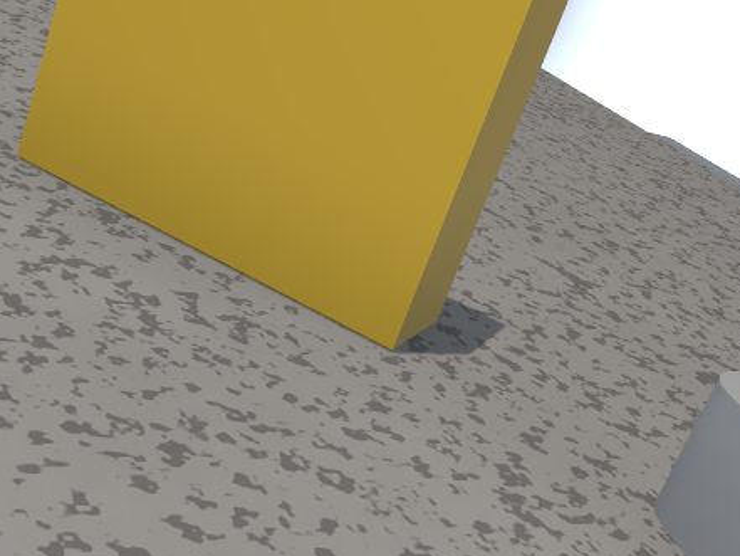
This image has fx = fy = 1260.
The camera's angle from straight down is 71°.
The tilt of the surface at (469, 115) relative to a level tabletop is 90°.
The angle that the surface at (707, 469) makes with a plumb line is 0°.
